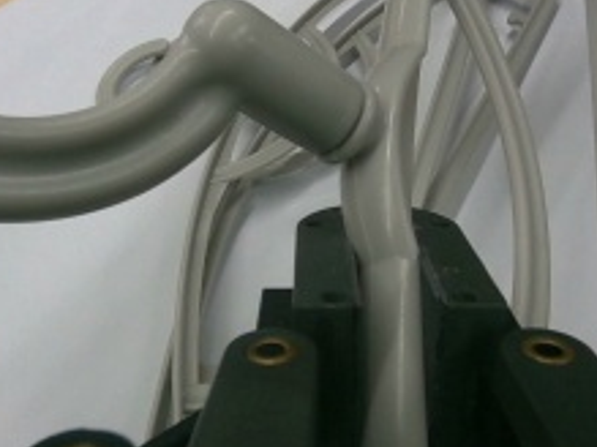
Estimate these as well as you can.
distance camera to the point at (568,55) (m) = 0.327
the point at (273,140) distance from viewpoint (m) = 0.291
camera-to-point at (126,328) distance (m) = 0.248
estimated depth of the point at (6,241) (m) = 0.276
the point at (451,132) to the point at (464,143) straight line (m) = 0.014
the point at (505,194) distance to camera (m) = 0.278
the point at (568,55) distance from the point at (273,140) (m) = 0.178
